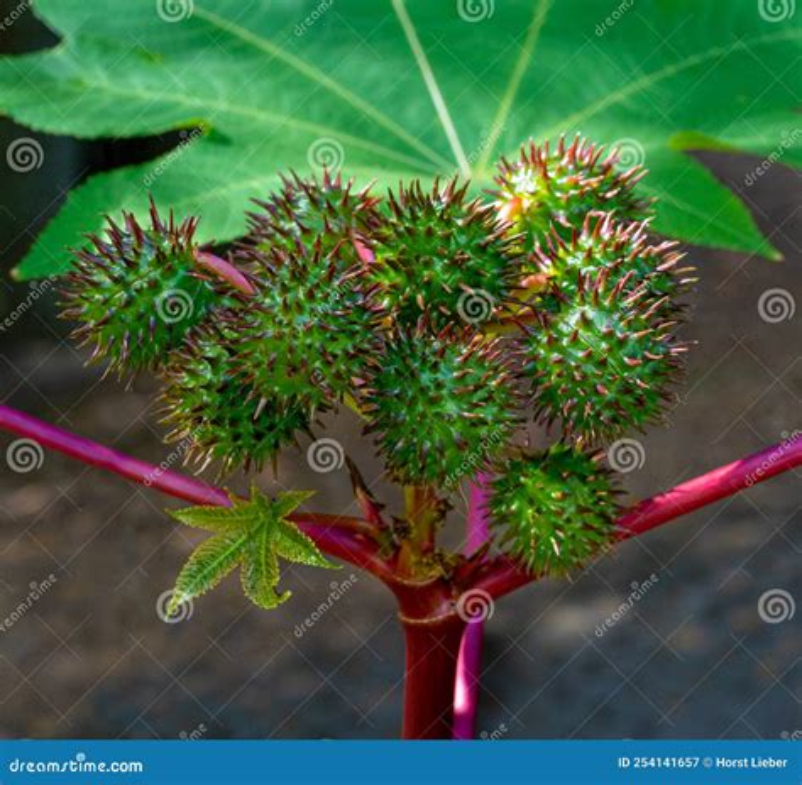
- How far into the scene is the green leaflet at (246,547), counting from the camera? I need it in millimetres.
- Approx. 289 millimetres
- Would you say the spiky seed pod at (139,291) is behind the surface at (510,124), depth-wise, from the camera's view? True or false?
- False
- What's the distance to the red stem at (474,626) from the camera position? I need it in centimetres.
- Approx. 34.9 centimetres
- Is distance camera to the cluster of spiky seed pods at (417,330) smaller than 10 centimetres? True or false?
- False
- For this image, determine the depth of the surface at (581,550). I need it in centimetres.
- Approx. 29.4 centimetres
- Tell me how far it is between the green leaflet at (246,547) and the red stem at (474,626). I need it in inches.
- Approx. 2.9 inches
